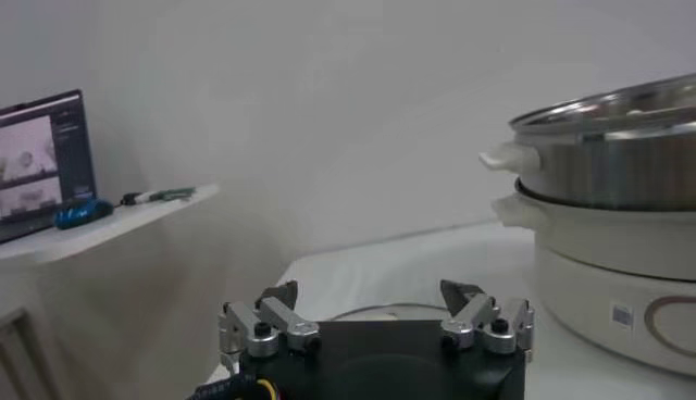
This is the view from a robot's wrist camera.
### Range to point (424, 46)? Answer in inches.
26.8

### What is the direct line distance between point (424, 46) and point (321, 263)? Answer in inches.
18.7

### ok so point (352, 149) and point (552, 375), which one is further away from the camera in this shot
point (352, 149)

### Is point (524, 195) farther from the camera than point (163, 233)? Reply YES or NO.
NO

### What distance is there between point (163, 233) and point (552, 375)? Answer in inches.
32.9

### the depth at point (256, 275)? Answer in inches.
33.5

